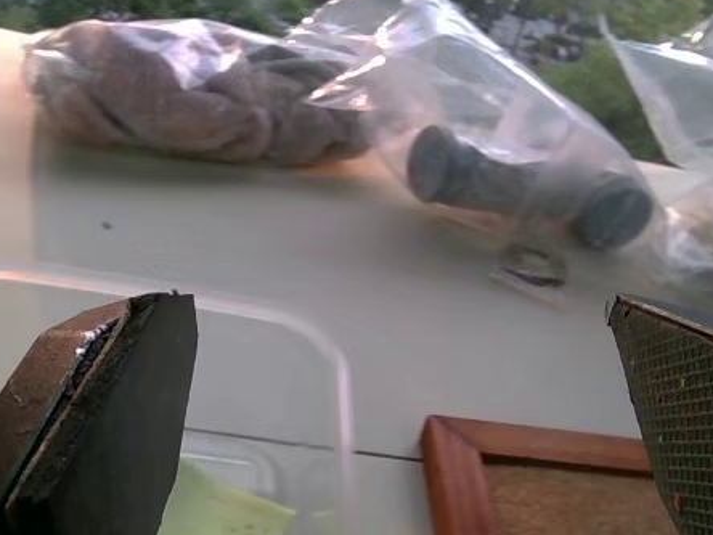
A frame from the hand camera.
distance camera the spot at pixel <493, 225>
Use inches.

About 17.5 inches.

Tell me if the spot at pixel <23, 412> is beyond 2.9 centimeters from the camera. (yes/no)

Yes.

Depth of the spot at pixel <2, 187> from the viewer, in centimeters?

About 35.5 centimeters.

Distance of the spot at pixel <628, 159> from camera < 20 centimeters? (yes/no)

No.

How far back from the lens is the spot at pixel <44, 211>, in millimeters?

About 346 millimeters.

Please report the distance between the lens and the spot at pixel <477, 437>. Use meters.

About 0.256 meters.

